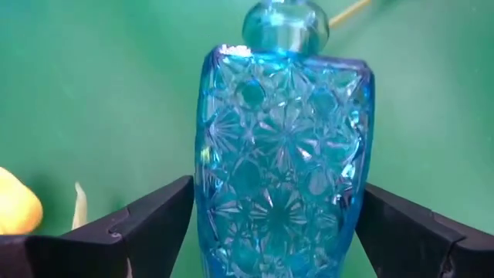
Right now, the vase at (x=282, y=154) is 2cm from the gripper tips.
